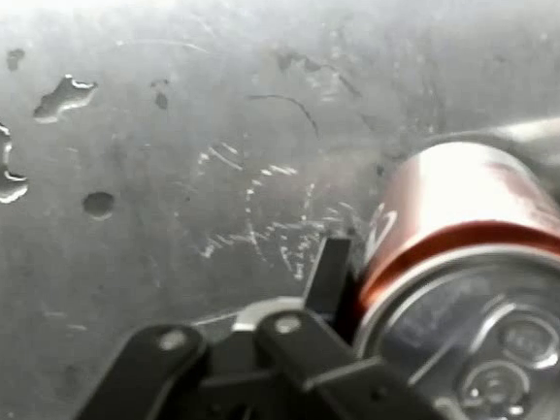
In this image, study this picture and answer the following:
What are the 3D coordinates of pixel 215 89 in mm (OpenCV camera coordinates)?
(-20, -38, 226)

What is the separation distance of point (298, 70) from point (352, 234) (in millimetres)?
54

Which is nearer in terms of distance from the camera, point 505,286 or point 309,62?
point 505,286

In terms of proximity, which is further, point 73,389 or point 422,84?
point 73,389

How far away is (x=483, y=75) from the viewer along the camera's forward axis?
209 mm

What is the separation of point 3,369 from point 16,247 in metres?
0.046

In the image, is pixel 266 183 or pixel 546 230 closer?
pixel 546 230

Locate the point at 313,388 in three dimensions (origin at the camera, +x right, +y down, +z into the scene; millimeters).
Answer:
(5, 24, 98)

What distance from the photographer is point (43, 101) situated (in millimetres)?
238

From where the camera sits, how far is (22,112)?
0.789 ft

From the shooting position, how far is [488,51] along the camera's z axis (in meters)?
0.208

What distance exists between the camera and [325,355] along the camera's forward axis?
11.1 cm

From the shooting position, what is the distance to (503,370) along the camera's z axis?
125 mm

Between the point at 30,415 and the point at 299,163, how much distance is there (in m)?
0.136

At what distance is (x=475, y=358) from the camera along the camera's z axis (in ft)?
0.409

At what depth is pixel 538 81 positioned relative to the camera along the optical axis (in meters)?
0.205

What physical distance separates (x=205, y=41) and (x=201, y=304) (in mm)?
86

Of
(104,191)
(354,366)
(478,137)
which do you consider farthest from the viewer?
(104,191)

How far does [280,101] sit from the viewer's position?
8.74 inches

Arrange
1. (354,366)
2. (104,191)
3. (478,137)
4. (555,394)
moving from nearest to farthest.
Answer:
(354,366), (555,394), (478,137), (104,191)

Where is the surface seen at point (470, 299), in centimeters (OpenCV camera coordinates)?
(3.4, 1.6, 12.3)

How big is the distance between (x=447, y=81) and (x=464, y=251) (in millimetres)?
102

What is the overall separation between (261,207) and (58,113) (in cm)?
7.3
